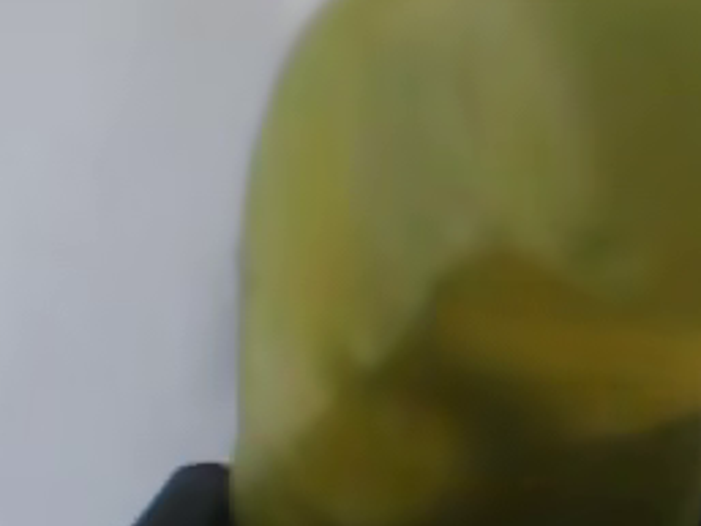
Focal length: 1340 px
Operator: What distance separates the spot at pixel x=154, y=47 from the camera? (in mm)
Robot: 197 mm.
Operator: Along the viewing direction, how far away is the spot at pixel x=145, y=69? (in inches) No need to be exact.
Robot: 8 in.
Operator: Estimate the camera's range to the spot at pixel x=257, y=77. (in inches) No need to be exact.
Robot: 8 in.
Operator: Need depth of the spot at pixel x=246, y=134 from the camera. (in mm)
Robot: 201 mm.
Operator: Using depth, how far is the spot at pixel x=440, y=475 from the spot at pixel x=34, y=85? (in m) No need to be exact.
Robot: 0.12 m.
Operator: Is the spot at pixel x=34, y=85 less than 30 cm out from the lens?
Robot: Yes.
